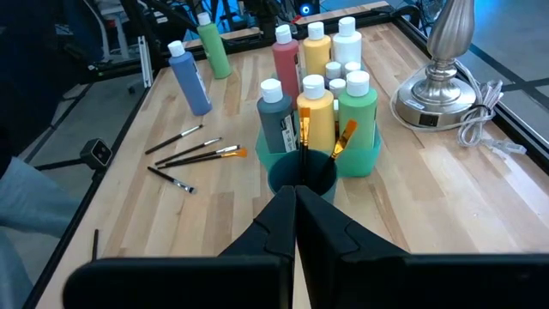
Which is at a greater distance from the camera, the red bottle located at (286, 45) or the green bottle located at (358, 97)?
red bottle

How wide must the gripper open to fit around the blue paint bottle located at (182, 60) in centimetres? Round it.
5

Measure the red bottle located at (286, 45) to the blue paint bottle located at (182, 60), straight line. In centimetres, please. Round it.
21

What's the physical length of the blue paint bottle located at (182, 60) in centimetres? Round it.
16

